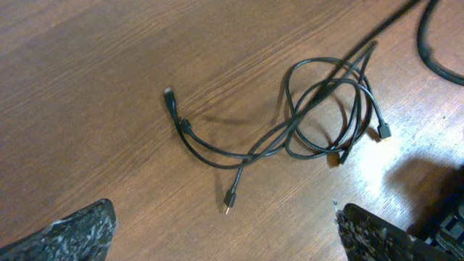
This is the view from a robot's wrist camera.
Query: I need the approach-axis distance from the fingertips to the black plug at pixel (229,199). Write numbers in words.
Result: eighteen centimetres
